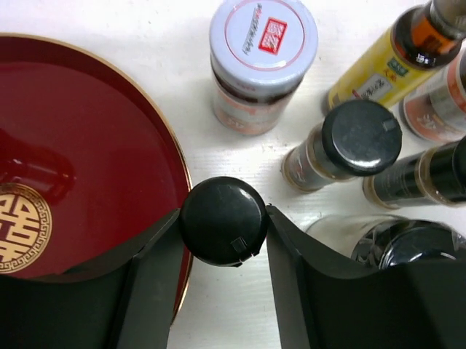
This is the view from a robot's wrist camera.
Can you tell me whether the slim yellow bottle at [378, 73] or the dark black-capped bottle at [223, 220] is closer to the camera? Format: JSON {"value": "dark black-capped bottle"}
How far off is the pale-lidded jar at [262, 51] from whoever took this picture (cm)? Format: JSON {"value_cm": 15.6}
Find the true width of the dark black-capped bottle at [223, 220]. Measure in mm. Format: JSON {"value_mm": 41}
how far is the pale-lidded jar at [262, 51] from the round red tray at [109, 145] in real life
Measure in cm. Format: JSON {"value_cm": 14.9}
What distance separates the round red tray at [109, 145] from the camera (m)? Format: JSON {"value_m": 0.236}
